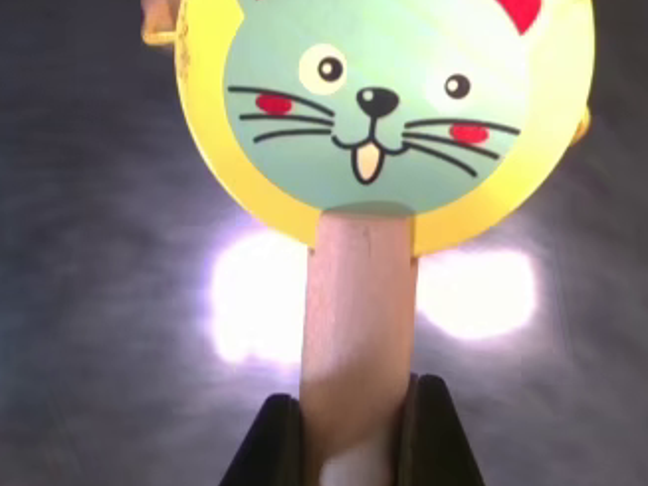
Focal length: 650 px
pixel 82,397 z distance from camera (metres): 0.286
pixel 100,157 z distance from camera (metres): 0.262
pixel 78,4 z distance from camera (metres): 0.247
